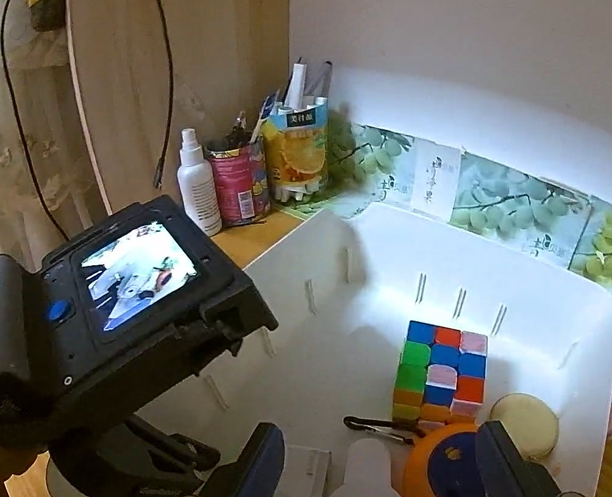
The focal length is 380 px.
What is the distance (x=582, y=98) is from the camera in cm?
28.1

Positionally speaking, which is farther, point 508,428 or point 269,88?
point 269,88

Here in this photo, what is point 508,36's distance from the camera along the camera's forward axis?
307mm

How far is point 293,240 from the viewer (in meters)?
0.290

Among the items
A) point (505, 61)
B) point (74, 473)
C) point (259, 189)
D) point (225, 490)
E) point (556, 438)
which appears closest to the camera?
point (225, 490)

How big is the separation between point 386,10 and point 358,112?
0.148m

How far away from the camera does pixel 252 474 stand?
7.9cm

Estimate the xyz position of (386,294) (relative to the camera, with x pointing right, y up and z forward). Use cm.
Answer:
(7.6, -4.4, 35.1)

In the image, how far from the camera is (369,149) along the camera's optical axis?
499 mm

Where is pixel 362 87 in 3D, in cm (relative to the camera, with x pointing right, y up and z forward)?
(6.4, 21.3, 45.9)

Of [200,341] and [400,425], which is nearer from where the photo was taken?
[200,341]

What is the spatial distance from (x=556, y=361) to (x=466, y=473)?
15.6 cm

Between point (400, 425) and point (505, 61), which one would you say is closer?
point (400, 425)

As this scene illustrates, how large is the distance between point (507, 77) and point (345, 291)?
0.933 feet

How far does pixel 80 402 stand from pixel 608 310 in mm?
311

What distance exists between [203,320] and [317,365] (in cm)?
18.0

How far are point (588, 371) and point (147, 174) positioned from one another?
472 millimetres

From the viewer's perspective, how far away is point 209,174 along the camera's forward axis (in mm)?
438

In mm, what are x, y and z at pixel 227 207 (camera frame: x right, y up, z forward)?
(-101, 54, 471)

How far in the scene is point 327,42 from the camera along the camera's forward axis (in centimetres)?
46.0

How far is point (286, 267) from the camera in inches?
11.47

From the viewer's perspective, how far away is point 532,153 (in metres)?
0.345

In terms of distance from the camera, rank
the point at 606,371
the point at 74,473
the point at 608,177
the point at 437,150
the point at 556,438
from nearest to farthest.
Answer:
the point at 74,473
the point at 606,371
the point at 556,438
the point at 608,177
the point at 437,150
